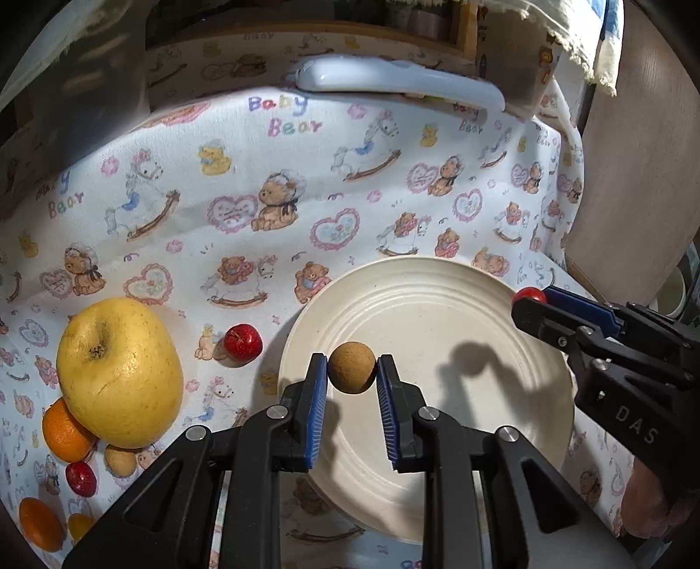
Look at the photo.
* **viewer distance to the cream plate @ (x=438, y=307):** 20cm.
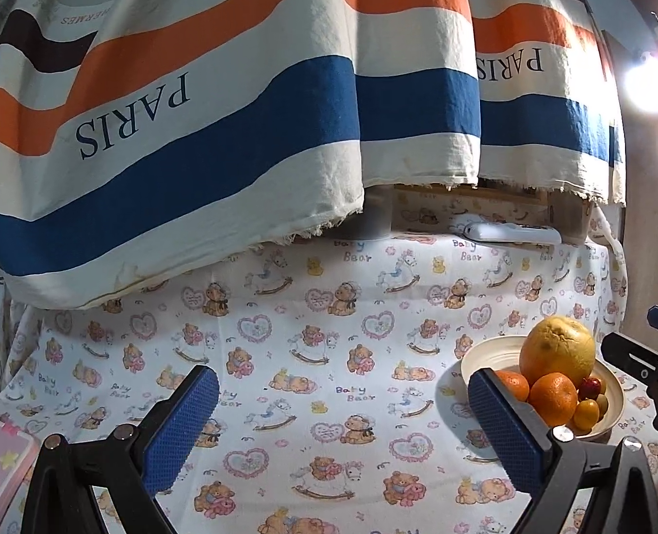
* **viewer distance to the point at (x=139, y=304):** 28cm.
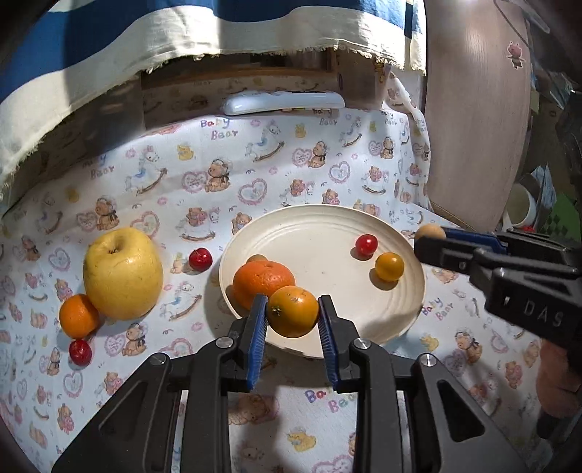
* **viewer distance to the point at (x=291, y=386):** 14cm.
